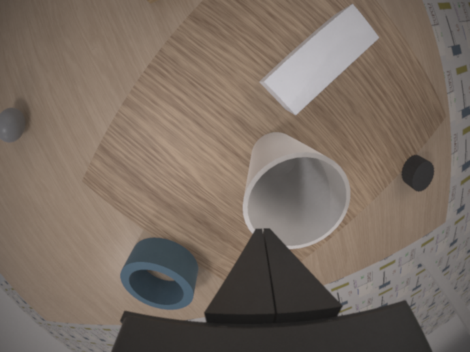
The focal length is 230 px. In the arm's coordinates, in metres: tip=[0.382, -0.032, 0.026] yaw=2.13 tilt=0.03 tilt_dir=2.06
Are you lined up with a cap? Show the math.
Cap: pixel (418, 173)
Spot straight below the gripper: (254, 179)
Offset right in the image ≈ 0.206 m
Offset up in the image ≈ -0.004 m
Image right, in the arm's axes = (cos(yaw), sin(yaw)) = (cos(2.13), sin(2.13)) = (-0.531, 0.848)
Image up, in the arm's axes = (-sin(yaw), cos(yaw)) = (-0.848, -0.531)
Move = offset right × image right + offset up × image up = 0.206 × (-0.531, 0.848) + (-0.004) × (-0.848, -0.531) = (-0.106, 0.177) m
New position = tip + move = (0.382, -0.032) + (-0.106, 0.177) = (0.276, 0.145) m
Length of the move = √((-0.106)² + 0.177²) = 0.206 m
Lined up (within 0.02 m)? 0.206 ≥ 0.02, so no
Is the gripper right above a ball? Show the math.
Ball: pixel (12, 124)
Spot straight below the gripper: (254, 179)
Offset right in the image ≈ -0.300 m
Offset up in the image ≈ 0.078 m
Image right, in the arm's axes = (cos(yaw), sin(yaw)) = (cos(2.13), sin(2.13)) = (-0.531, 0.848)
Image up, in the arm's axes = (-sin(yaw), cos(yaw)) = (-0.848, -0.531)
Move = offset right × image right + offset up × image up = -0.300 × (-0.531, 0.848) + 0.078 × (-0.848, -0.531) = (0.093, -0.296) m
New position = tip + move = (0.382, -0.032) + (0.093, -0.296) = (0.475, -0.328) m
Length of the move = √(0.093² + (-0.296)²) = 0.310 m
Lined up (within 0.02 m)? 0.310 ≥ 0.02, so no
